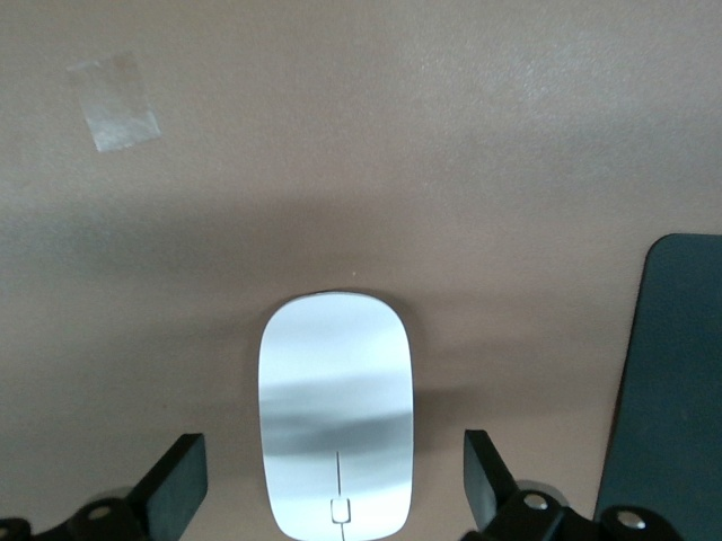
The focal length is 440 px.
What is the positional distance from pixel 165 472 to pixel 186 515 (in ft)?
0.07

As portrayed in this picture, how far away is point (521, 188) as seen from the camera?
16.5 cm

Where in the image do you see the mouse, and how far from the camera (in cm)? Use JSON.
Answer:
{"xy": [335, 418], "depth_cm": 17.0}

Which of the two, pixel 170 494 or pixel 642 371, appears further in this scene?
pixel 642 371

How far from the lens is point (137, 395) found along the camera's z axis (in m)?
0.18

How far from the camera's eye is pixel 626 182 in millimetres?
166

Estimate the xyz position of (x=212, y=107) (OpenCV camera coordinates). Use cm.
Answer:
(-5.4, -6.0, 15.5)

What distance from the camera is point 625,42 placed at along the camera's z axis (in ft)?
0.51

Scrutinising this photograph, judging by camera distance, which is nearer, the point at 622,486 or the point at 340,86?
the point at 340,86

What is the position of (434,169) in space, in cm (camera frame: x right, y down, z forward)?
(2.6, -3.9, 16.3)

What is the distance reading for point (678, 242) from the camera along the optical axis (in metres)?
0.17

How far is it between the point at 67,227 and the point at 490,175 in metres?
0.16

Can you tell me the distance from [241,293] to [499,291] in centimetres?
10.2

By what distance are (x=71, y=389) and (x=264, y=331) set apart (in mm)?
87

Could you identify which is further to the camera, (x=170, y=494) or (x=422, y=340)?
(x=422, y=340)

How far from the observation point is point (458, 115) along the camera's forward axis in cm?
15.8

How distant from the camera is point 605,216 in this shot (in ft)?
0.56

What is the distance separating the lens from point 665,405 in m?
0.19
